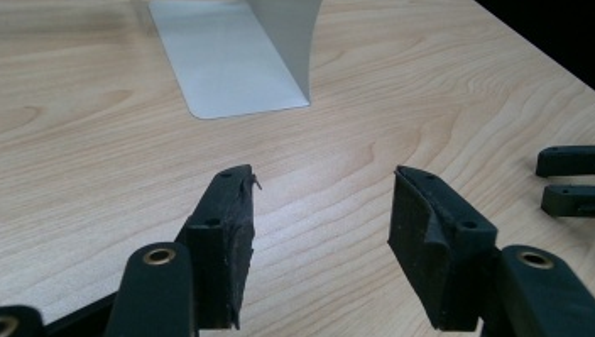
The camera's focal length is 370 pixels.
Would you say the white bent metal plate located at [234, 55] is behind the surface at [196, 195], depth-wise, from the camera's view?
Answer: yep
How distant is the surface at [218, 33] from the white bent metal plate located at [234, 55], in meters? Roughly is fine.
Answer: My estimate is 0.03 meters.
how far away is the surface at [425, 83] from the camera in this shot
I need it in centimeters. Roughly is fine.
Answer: 33 centimeters, roughly.
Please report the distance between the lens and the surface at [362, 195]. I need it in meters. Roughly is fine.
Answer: Around 0.23 meters.
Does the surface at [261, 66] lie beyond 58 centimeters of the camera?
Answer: nope
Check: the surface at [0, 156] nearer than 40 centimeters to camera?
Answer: yep
